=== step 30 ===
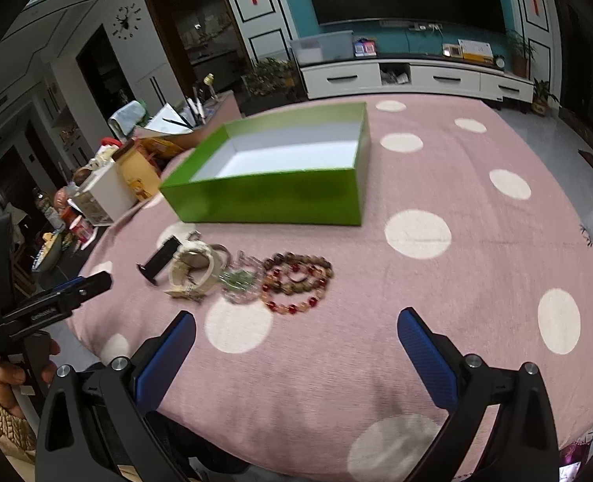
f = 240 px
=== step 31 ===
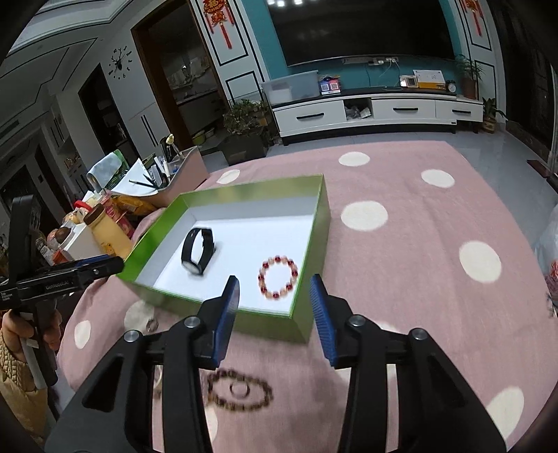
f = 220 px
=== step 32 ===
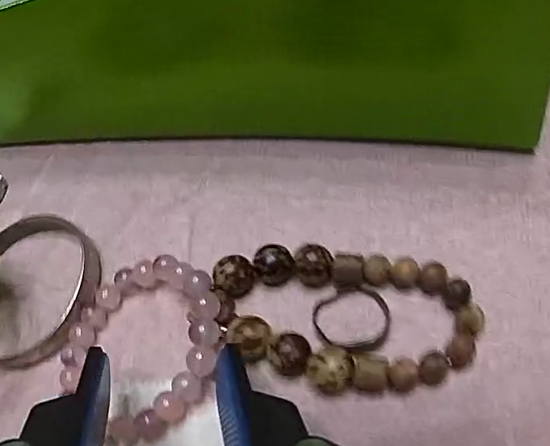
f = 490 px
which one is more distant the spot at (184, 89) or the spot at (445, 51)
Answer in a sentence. It's the spot at (184, 89).
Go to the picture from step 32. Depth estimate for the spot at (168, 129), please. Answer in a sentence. That's 18.0cm.
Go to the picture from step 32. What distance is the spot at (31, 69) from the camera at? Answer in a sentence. The depth is 16.1cm.
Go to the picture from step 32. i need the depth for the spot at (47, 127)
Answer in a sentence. The spot at (47, 127) sits about 19.3cm away.
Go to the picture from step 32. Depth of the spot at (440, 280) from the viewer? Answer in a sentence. It's about 12.6cm away.
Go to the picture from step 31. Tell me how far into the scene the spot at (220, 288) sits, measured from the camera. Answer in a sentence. That's 27.8cm.
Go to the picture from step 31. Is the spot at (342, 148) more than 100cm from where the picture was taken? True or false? False.
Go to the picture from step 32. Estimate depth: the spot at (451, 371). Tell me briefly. 11.6cm, roughly.
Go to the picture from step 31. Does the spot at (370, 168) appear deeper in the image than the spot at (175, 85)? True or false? False.
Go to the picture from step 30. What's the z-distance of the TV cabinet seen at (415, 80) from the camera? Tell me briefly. 136.1cm.
